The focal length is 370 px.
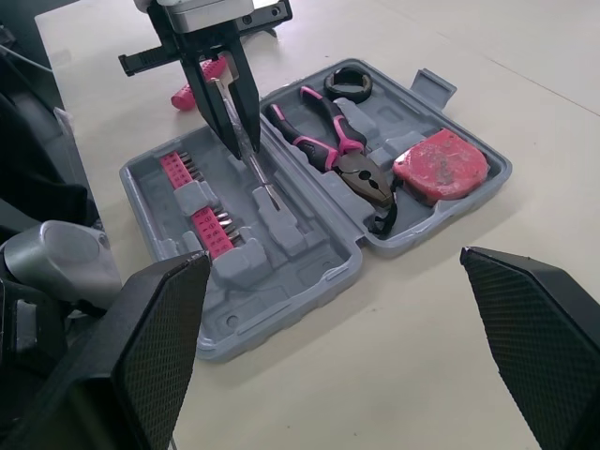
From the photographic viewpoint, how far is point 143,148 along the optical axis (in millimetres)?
358

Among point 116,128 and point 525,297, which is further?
point 116,128

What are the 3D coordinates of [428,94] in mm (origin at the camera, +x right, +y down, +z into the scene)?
(109, -109, 308)

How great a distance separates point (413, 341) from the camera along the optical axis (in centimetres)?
21.5

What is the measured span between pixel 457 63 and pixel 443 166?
0.590 ft

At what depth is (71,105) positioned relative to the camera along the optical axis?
426mm

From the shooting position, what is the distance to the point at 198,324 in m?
0.09

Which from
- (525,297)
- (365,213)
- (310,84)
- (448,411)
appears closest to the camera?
(525,297)

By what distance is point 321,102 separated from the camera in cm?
33.1

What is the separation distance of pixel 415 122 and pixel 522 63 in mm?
155

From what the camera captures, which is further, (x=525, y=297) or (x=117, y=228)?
(x=117, y=228)

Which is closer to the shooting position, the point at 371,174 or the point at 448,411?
the point at 448,411

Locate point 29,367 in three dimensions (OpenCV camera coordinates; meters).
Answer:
(-0.200, 0.106, 0.272)

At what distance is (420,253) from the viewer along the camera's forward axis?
249 mm

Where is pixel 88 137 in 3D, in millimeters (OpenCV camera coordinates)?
(-219, -91, 383)

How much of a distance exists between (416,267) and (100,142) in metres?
0.33

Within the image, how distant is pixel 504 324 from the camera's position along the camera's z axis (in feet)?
0.27

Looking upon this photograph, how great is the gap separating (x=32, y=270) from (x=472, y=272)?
40.2cm

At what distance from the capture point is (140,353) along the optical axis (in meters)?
0.06

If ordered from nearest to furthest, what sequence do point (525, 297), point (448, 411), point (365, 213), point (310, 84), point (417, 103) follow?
1. point (525, 297)
2. point (448, 411)
3. point (365, 213)
4. point (417, 103)
5. point (310, 84)

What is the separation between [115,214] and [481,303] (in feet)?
0.97

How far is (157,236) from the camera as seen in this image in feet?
0.88

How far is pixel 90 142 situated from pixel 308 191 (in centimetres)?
25.3
